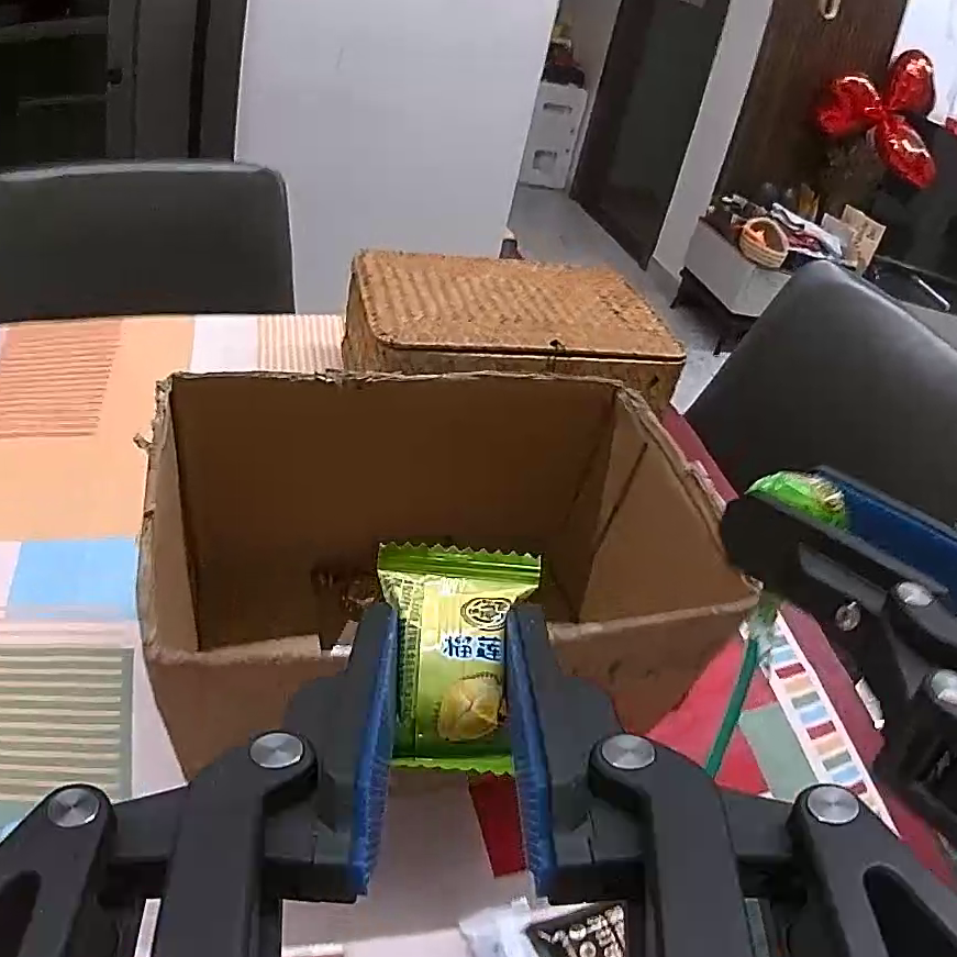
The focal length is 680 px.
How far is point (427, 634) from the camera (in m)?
0.119
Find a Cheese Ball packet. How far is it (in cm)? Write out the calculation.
Pixel: (455, 598)
Edges: (442, 766), (461, 549)
Apparent span = sqrt((461 - 442)^2 + (766 - 549)^2) = 218 px
Real span ≈ 4.1 cm
Distance from the camera = focal length * real span / apparent span = 680 * 4.1 / 218 = 12.8 cm
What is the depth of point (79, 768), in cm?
27.5
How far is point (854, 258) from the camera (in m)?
2.249
